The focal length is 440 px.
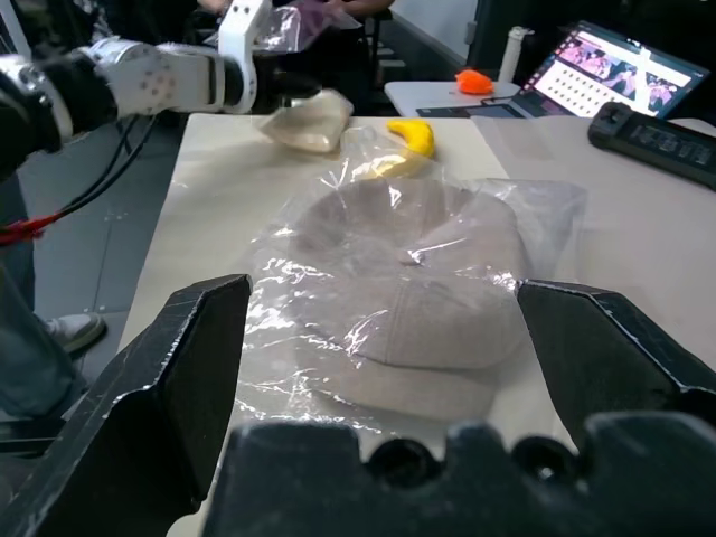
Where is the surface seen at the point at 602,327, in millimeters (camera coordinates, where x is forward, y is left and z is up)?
(72, -41, -10)

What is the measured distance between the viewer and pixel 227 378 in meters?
0.08

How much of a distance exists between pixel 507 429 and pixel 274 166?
0.37 m

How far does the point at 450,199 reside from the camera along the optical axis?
35.2cm

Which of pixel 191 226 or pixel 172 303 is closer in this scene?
pixel 172 303

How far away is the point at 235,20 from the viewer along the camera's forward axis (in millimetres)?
434

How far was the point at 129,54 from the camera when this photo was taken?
1.169 ft

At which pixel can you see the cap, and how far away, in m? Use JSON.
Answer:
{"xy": [420, 307], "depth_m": 0.273}

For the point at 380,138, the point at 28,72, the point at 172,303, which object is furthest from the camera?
the point at 380,138

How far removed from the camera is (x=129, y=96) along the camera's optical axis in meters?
0.36

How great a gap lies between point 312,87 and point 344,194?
0.737 ft

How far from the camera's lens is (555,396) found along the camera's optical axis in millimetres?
88

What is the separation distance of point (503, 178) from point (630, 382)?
49.6 cm

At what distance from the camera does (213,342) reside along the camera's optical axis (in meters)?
0.07

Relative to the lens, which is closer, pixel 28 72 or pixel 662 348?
pixel 662 348

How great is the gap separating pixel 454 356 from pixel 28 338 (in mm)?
936

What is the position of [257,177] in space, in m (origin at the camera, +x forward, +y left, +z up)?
(0.483, 0.104, 0.099)

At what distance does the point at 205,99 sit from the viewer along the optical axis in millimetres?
428
